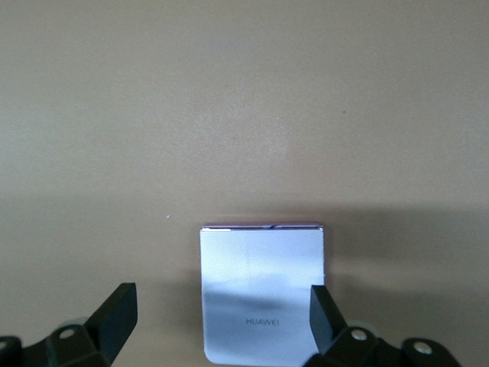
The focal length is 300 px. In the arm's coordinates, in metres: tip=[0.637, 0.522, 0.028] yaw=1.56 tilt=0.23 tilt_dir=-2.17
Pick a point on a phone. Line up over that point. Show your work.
Phone: at (261, 291)
Going straight down, the gripper lands at: (231, 286)
Error right in the image ≈ 0.018 m
Error up in the image ≈ -0.003 m
Image right, in the arm's axes = (cos(yaw), sin(yaw)) = (cos(1.56), sin(1.56)) = (0.011, 1.000)
Image up, in the arm's axes = (-sin(yaw), cos(yaw)) = (-1.000, 0.011)
Move = error right × image right + error up × image up = 0.018 × (0.011, 1.000) + (-0.003) × (-1.000, 0.011) = (0.003, 0.018) m
Goal = tip + move = (0.637, 0.522) + (0.003, 0.018) = (0.640, 0.540) m
Length of the move = √(0.003² + 0.018²) = 0.018 m
Lined up before moving (within 0.02 m)? 0.018 < 0.02, so yes
